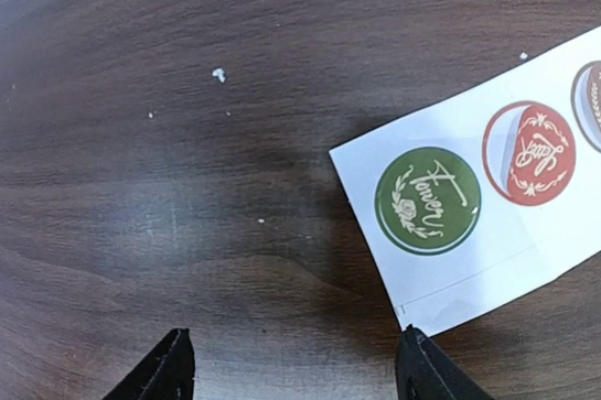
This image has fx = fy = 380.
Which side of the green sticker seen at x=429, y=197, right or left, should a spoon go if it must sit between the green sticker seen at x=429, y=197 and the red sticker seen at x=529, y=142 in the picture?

Right.

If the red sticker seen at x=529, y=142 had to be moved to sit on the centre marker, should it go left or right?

Left.

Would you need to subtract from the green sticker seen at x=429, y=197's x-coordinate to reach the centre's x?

Yes.

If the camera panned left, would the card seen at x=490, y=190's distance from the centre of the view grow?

Yes.

